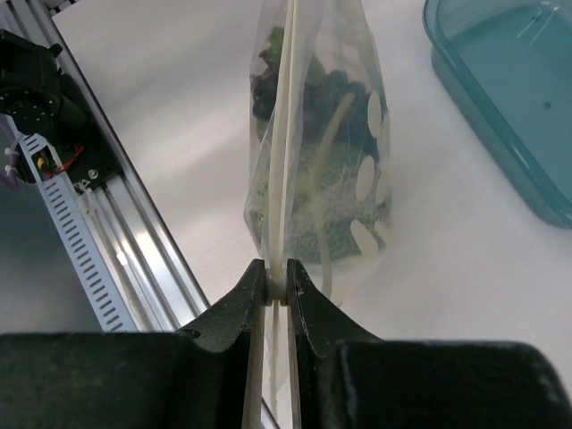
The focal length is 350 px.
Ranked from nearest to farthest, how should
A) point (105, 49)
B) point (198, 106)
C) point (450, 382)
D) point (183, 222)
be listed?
1. point (450, 382)
2. point (183, 222)
3. point (198, 106)
4. point (105, 49)

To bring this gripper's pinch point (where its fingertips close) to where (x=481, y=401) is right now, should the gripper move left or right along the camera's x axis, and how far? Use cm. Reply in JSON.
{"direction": "right", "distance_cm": 2.1}

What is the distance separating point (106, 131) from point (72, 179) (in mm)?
84

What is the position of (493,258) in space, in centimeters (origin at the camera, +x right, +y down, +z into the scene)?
(24.3, 4.8, 40.6)

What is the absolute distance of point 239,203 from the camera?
460 mm

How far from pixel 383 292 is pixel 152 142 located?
0.37 m

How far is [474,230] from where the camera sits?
0.42 m

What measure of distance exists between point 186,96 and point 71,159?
7.24 inches

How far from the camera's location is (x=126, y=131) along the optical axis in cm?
50.7

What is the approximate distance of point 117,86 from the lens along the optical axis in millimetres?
529

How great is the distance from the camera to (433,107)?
462mm

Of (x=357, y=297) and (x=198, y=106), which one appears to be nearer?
(x=357, y=297)

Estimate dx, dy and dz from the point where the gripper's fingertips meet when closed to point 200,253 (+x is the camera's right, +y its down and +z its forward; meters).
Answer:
(-0.105, 0.026, 0.299)

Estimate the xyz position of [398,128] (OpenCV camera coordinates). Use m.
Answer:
(0.148, -0.117, 0.460)

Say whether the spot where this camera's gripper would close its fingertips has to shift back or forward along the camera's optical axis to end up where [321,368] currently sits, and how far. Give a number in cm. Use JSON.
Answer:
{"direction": "back", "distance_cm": 10.3}

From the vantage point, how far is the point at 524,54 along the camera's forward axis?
46.6cm

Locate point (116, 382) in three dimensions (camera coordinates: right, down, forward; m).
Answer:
(-0.015, 0.015, 0.031)

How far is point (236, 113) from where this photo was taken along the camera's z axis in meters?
0.49

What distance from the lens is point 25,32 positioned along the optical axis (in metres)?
0.57

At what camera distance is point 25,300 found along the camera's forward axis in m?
0.46

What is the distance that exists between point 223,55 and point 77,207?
0.30 metres

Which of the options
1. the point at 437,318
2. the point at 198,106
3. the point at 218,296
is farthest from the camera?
the point at 198,106

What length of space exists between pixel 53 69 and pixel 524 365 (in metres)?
0.52

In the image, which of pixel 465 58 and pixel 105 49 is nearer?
pixel 465 58

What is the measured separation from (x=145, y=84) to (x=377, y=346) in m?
0.58

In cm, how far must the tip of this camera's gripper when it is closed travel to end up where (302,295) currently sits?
4.9

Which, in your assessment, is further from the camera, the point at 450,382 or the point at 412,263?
the point at 412,263
